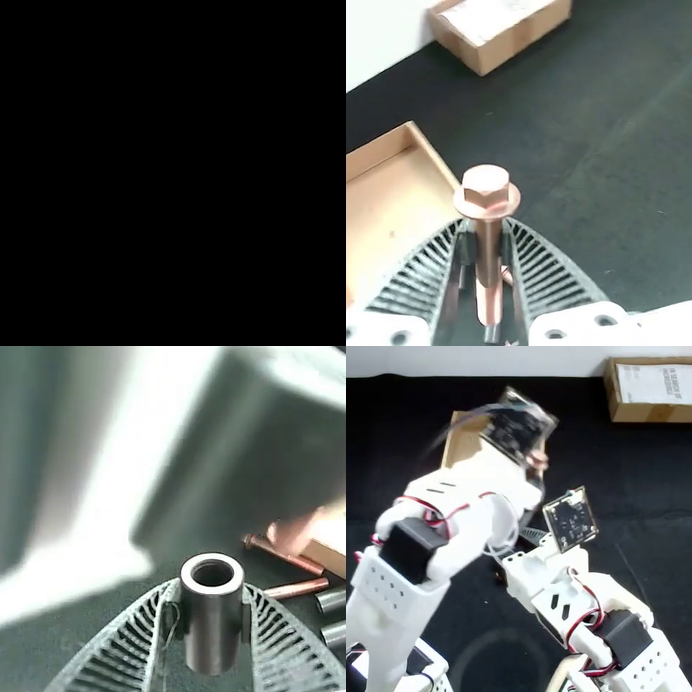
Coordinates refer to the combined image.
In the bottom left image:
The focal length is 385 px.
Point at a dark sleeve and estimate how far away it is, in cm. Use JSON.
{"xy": [211, 614], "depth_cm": 11.9}
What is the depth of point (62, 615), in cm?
36.7
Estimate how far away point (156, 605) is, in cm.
11.7
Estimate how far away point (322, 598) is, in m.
0.307
